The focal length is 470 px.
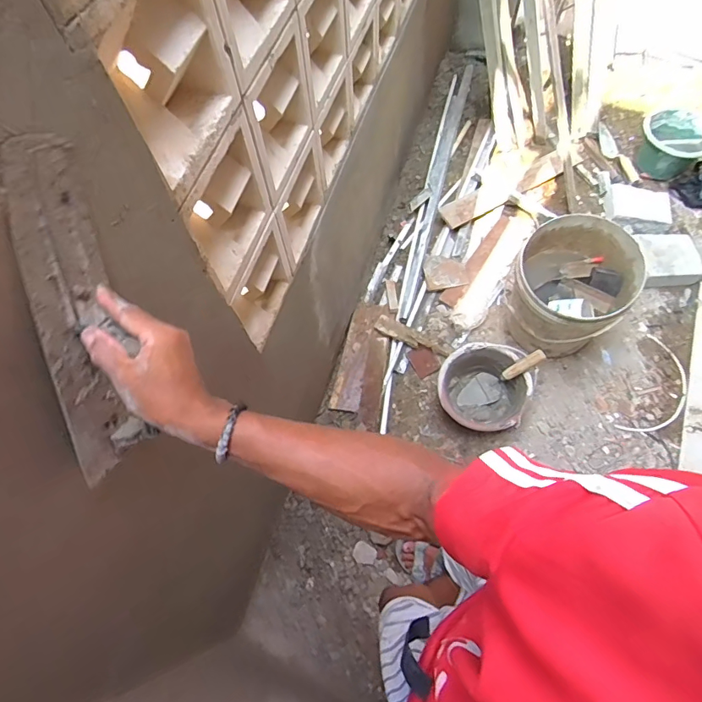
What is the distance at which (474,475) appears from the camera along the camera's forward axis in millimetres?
359

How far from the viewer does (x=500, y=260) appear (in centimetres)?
151.5

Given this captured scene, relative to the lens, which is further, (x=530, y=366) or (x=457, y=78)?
(x=457, y=78)

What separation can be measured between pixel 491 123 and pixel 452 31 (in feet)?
1.879

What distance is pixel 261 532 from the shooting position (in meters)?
1.232

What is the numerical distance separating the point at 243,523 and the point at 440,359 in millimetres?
715

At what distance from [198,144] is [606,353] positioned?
4.293 ft

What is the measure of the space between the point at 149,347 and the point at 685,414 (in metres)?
1.476

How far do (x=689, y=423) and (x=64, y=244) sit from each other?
1545mm

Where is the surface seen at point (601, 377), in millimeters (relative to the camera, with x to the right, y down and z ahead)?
(731, 78, 1370)

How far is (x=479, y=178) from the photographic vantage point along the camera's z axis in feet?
5.368

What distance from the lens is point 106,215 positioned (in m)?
0.422

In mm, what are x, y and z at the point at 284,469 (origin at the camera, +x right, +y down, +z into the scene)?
(-58, 104, 418)

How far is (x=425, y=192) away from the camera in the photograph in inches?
65.43

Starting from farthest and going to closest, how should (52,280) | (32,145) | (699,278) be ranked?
(699,278) → (52,280) → (32,145)

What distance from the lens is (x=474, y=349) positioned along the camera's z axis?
1282 mm

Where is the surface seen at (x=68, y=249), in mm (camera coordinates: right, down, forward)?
(-229, -83, 385)

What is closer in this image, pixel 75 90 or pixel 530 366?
pixel 75 90

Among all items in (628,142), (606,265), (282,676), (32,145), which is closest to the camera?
(32,145)

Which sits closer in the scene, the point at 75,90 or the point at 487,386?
the point at 75,90

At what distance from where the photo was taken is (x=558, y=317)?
1.161m

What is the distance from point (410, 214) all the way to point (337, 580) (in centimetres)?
117.3

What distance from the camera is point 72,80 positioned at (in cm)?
35.2
